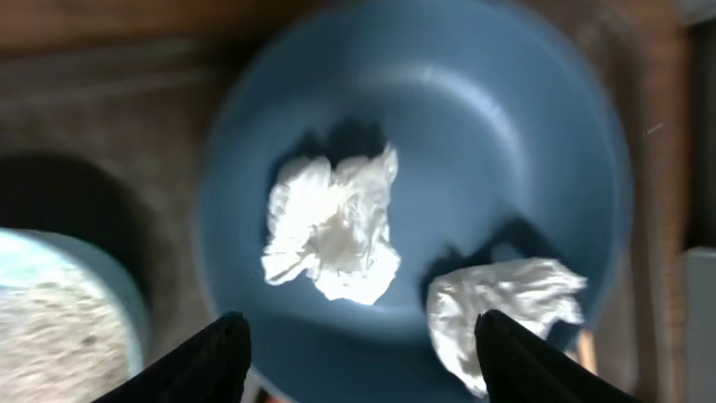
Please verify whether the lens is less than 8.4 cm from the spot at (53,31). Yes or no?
no
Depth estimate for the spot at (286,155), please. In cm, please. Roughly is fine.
I'd estimate 18 cm.
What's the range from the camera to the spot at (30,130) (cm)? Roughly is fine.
Its depth is about 17 cm.
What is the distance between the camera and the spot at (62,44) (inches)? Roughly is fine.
Around 7 in.
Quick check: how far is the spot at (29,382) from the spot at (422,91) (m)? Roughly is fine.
My estimate is 0.24 m.
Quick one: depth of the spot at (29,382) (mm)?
Estimated at 163 mm.
